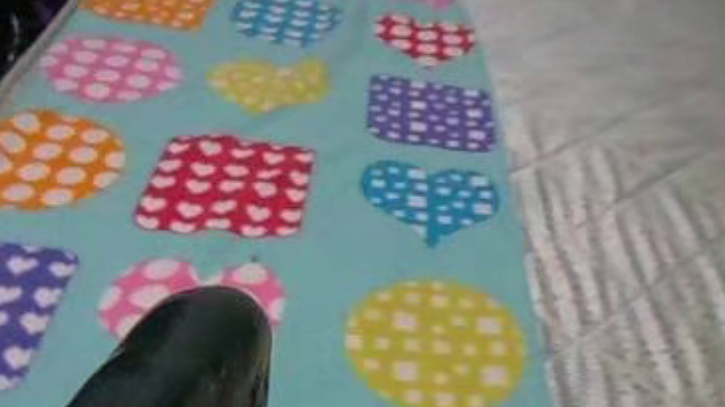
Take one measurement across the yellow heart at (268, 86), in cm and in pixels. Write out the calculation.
Actual span ~ 11.2 cm
Edge pixels: (213, 88), (328, 85)
Apparent span = sqrt((328 - 213)**2 + (88 - 85)**2) = 115 px
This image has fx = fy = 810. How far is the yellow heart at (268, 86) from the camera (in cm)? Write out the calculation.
Depth = focal length * actual span / apparent span = 810 * 11.2 / 115 = 78.9 cm
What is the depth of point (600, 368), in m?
0.59
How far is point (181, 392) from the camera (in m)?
0.07
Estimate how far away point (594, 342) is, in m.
0.61
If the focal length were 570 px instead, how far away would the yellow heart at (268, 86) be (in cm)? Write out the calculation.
Depth = focal length * actual span / apparent span = 570 * 11.2 / 115 = 55.5 cm
